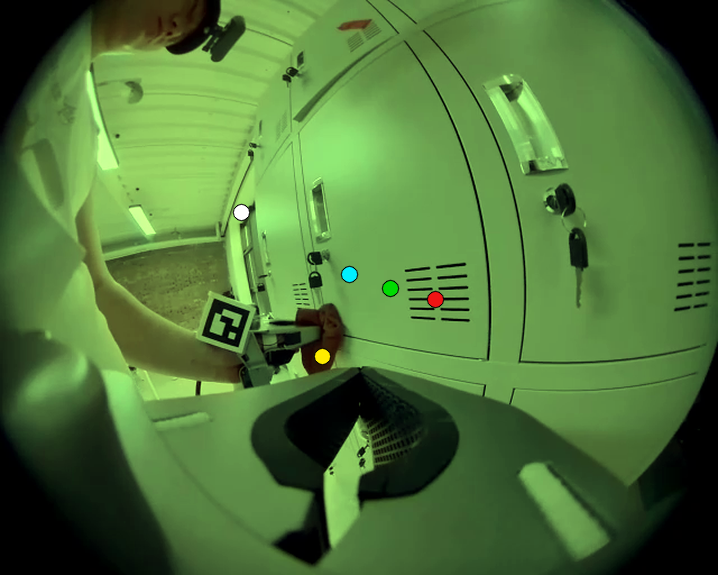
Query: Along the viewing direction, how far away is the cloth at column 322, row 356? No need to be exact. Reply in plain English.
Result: About 280 millimeters.
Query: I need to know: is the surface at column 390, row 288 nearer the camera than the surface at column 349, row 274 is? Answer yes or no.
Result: Yes.
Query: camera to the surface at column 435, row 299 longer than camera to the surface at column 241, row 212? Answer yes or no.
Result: No.
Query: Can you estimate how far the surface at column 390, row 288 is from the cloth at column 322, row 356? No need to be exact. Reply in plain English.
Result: Close to 176 millimeters.
